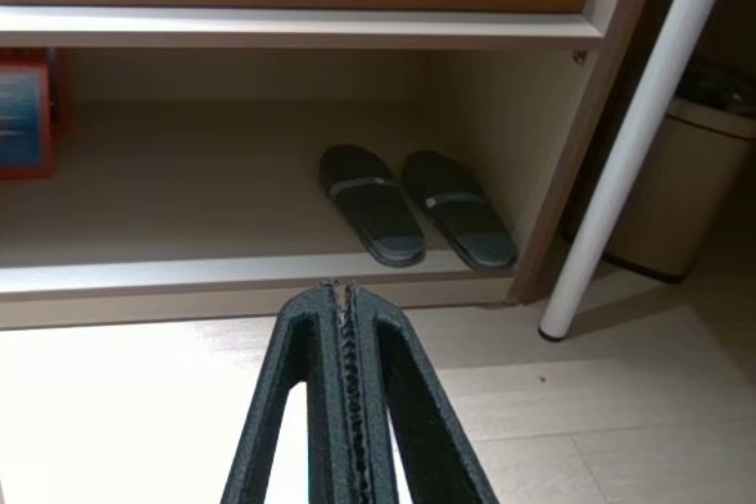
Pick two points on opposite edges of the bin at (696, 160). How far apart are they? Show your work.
Physical span: about 32.4 cm
Edges: (643, 273), (739, 72)
Span in pixels = sqrt((739 - 643)^2 + (273 - 72)^2) = 223 px
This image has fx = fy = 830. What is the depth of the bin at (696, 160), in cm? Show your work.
Depth = focal length * physical span / span in pixels = 830 * 32.4 / 223 = 120.6 cm
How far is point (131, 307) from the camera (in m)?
1.138
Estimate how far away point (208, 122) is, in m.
1.385
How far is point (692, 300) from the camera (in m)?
1.296
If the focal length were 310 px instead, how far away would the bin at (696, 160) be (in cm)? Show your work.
Depth = focal length * physical span / span in pixels = 310 * 32.4 / 223 = 45.0 cm
